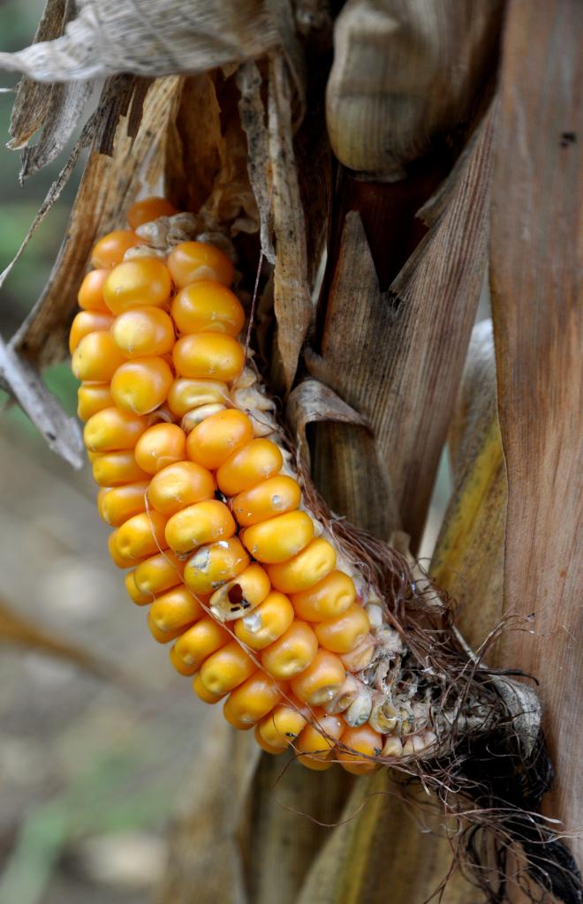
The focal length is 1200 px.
* **range to the dried leaf at (x=286, y=227):** 169 millimeters
